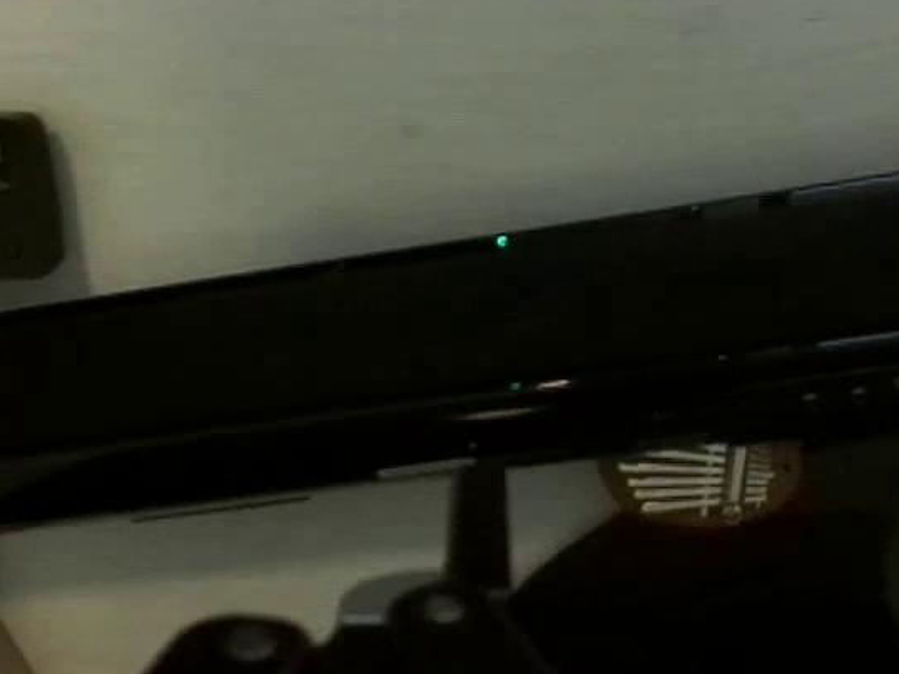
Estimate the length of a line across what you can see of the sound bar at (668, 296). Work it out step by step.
Real span ≈ 7.2 cm
Edges: (656, 211), (691, 442)
Span in pixels = √((691 - 656)² + (442 - 211)²) = 234 px
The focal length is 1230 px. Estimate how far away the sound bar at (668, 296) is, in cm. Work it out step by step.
Distance from the camera = focal length × real span / span in pixels = 1230 × 7.2 / 234 = 37.8 cm
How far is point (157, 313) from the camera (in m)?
0.393
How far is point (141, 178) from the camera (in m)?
0.428
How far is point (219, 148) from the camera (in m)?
0.421
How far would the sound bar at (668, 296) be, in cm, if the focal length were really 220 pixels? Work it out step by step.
Distance from the camera = focal length × real span / span in pixels = 220 × 7.2 / 234 = 6.8 cm
